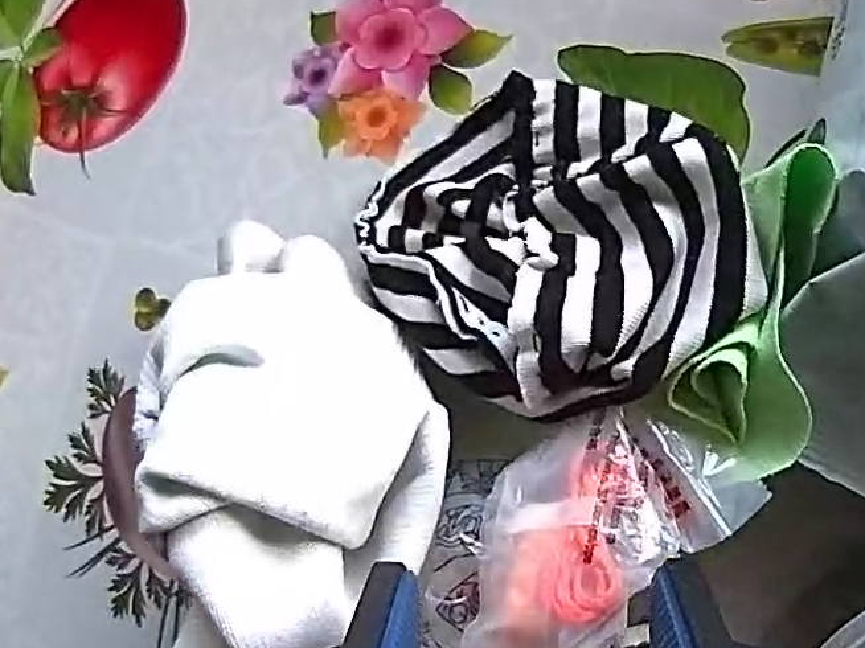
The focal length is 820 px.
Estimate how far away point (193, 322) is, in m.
0.148
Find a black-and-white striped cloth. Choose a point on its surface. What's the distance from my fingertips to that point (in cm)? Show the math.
Where the fingertips would meet: at (533, 599), depth ~ 12.9 cm
Black-and-white striped cloth: at (569, 242), depth ~ 15.8 cm
Ahead = object depth - fingertip depth = 15.8 - 12.9 = 2.9 cm
Right of the fingertips ~ 0.7 cm
Down from the fingertips ~ -6.2 cm
Total distance = sqrt(ahead**2 + right**2 + down**2) = sqrt(2.9**2 + 0.7**2 + (-6.2)**2) = 6.9 cm
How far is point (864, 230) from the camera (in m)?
0.125
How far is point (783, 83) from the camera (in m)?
0.184
